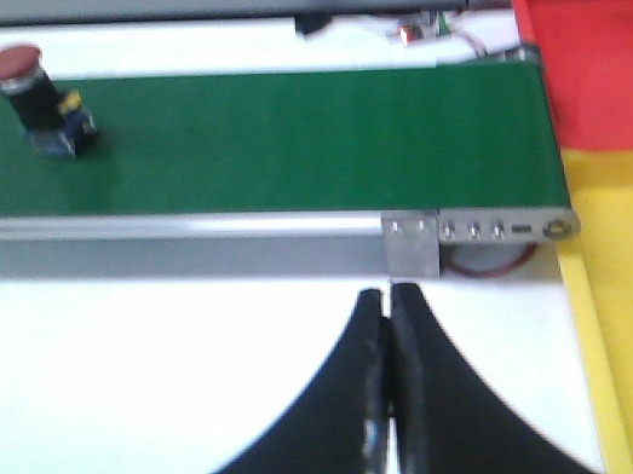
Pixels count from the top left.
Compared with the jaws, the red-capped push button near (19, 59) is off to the left.
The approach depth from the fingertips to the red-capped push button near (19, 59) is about 27.1 centimeters.
